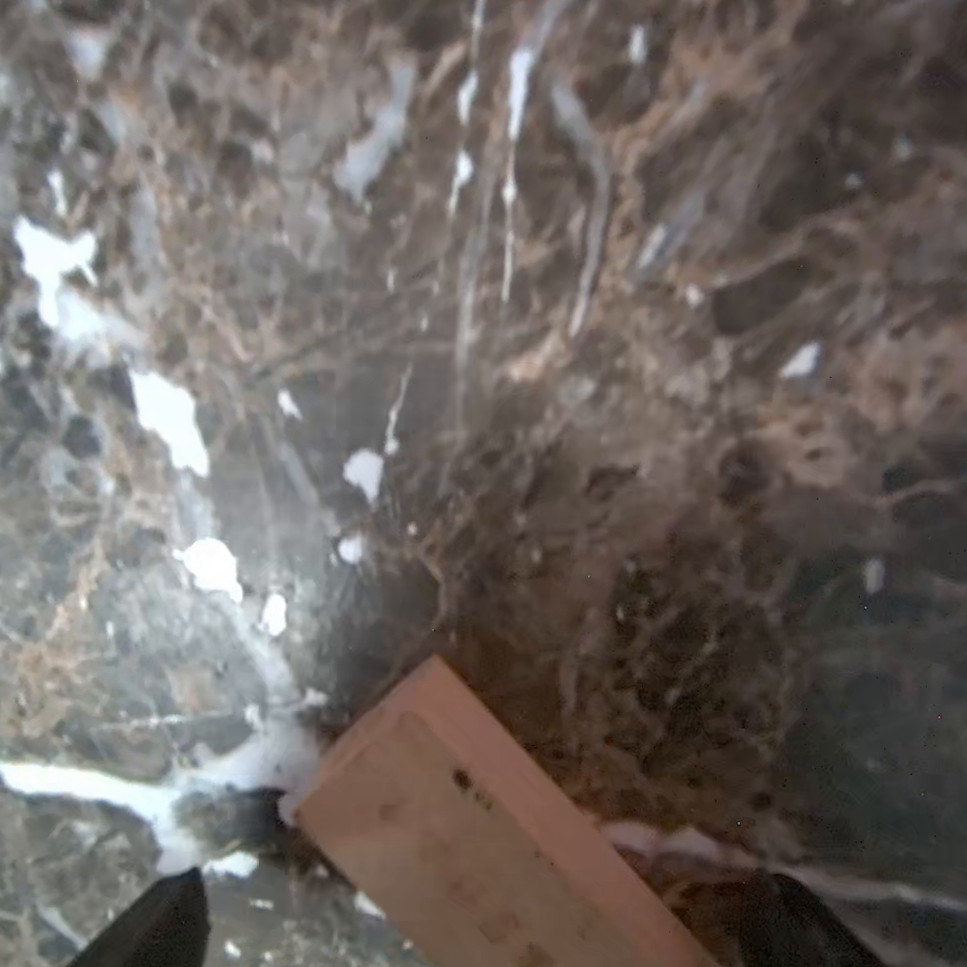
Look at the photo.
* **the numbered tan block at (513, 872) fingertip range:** 0.015 meters.
